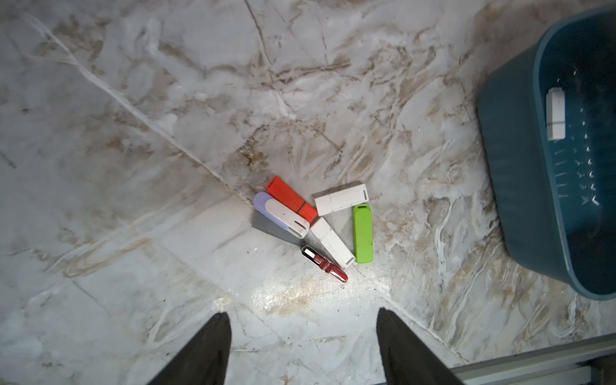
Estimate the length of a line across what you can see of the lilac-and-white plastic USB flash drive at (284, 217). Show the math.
True size: about 5.9 cm
Edge pixels: (254, 196), (306, 233)
Size in the image = sqrt((306 - 254)^2 + (233 - 196)^2) = 64 px
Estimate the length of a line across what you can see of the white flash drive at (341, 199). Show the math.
True size: about 5.5 cm
Edge pixels: (316, 207), (367, 192)
Size in the image = sqrt((367 - 316)^2 + (207 - 192)^2) = 53 px
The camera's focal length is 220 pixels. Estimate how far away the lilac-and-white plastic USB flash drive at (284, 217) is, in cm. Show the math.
Depth = focal length * true size / size in the image = 220 * 5.9 / 64 = 20.3 cm
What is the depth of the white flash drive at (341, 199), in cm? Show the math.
Depth = focal length * true size / size in the image = 220 * 5.5 / 53 = 22.8 cm
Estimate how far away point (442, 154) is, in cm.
24.3
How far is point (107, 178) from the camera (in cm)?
19.4
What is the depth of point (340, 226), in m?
0.230
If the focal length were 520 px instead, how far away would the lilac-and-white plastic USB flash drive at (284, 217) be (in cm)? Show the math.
Depth = focal length * true size / size in the image = 520 * 5.9 / 64 = 47.9 cm
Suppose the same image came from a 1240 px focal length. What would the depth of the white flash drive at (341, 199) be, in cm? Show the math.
Depth = focal length * true size / size in the image = 1240 * 5.5 / 53 = 128.7 cm
